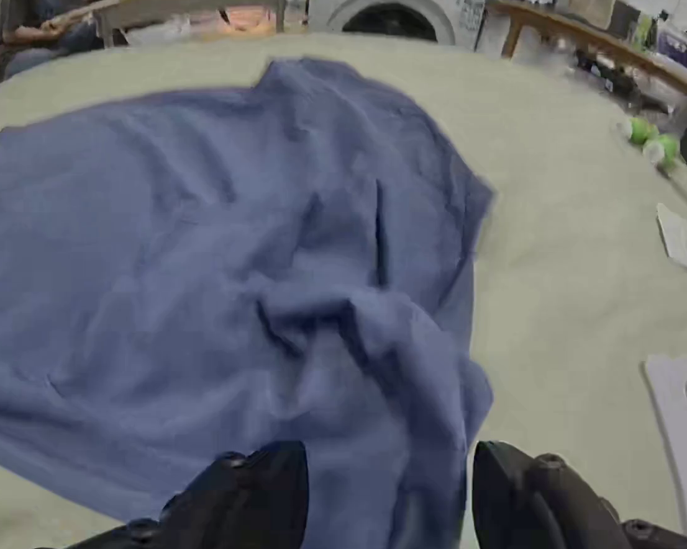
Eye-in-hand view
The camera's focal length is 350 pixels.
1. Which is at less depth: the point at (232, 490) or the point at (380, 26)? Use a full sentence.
Of the point at (380, 26) and the point at (232, 490), the one nearer the lens is the point at (232, 490).
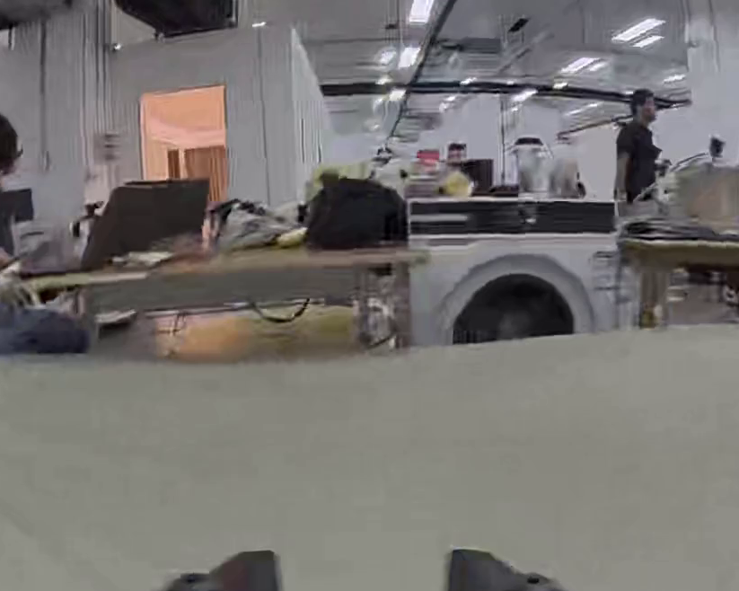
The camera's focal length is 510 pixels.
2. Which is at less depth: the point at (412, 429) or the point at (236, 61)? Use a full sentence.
Of the point at (236, 61) and the point at (412, 429), the one nearer the lens is the point at (412, 429).
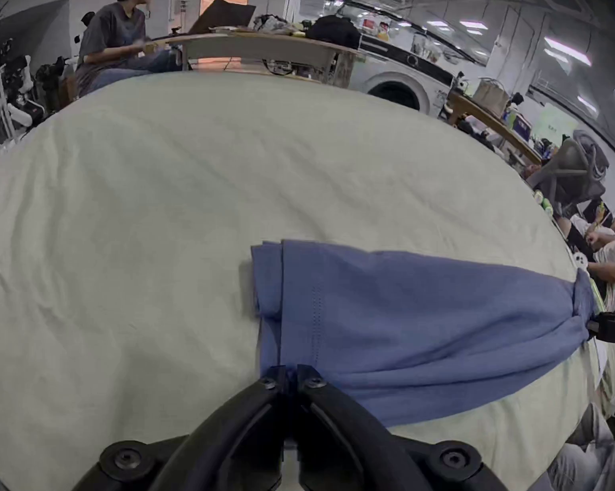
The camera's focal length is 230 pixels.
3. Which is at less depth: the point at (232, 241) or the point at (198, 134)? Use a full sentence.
Of the point at (198, 134) and the point at (232, 241), the one nearer the lens is the point at (232, 241).
